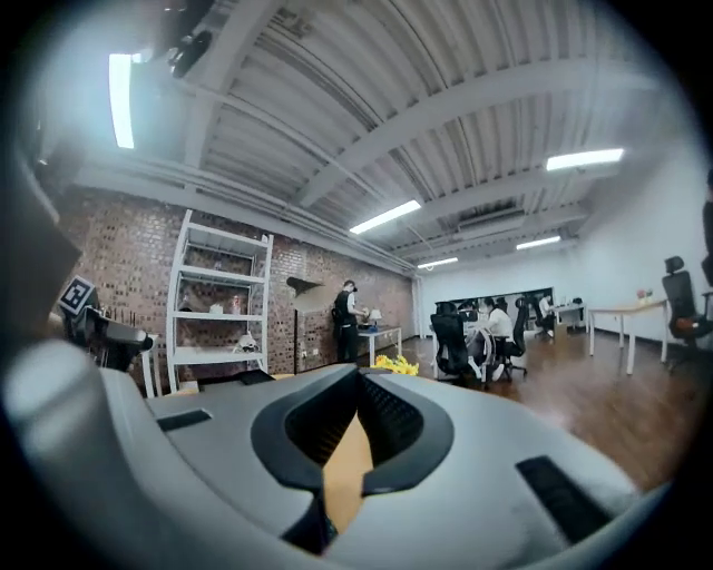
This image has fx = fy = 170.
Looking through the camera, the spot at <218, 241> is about 1.6 m away.
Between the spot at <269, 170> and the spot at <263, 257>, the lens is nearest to the spot at <269, 170>.
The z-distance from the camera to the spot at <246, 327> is 2.1 m.
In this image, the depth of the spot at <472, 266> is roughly 4.1 m.
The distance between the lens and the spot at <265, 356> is 1.6 m.
